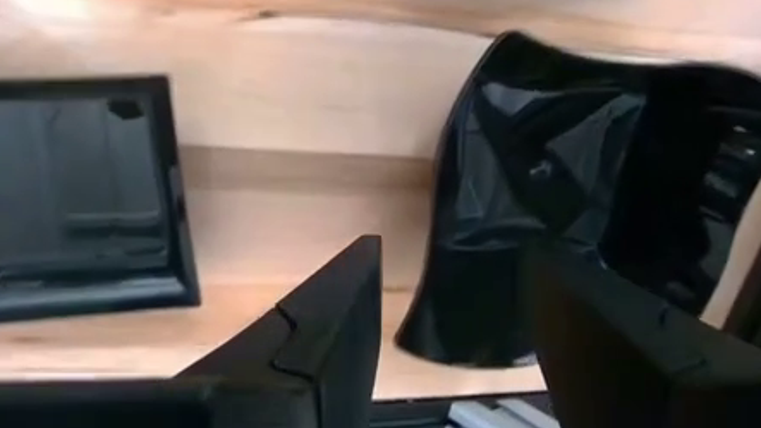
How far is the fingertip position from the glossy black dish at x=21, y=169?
It measures 105 mm.

